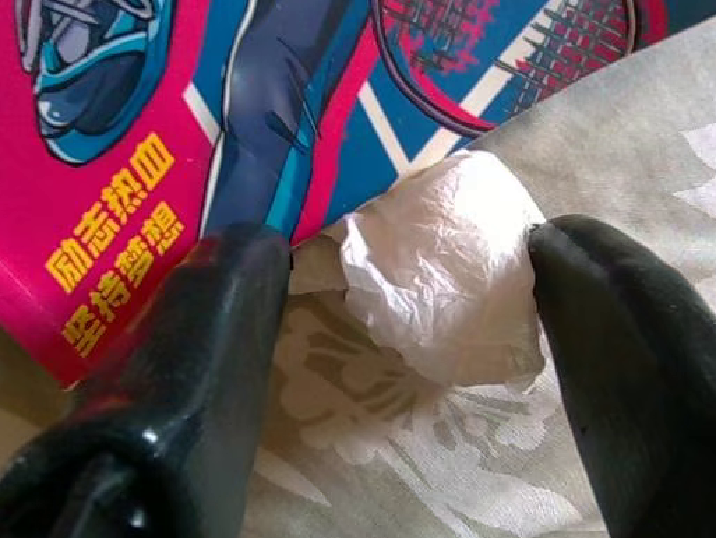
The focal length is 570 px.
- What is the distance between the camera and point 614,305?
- It's roughly 2.7 in from the lens.
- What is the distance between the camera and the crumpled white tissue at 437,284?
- It's roughly 3.8 in from the lens.
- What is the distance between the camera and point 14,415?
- It's roughly 3.8 in from the lens.
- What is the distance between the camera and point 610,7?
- It's roughly 3.9 in from the lens.
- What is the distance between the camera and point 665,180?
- It's roughly 4.6 in from the lens.
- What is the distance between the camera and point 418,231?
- It's roughly 3.8 in from the lens.
